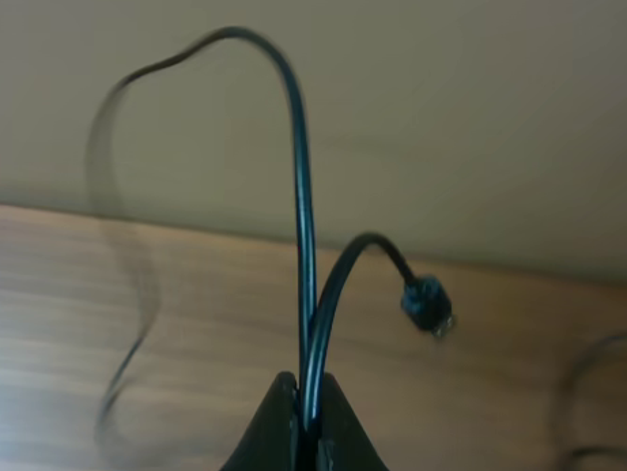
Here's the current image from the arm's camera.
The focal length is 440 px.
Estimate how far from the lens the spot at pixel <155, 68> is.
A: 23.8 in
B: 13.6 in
B
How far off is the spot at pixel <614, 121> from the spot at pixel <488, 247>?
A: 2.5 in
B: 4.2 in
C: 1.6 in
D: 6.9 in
D
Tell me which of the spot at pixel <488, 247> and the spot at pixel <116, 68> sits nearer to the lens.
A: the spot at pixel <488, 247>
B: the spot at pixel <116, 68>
B
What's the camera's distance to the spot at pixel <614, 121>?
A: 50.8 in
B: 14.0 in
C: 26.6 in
B
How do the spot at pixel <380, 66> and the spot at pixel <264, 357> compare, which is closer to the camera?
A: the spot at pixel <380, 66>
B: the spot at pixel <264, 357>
A
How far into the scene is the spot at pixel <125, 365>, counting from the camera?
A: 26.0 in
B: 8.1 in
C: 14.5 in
C
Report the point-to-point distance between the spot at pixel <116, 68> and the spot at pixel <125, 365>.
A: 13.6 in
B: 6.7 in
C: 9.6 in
C
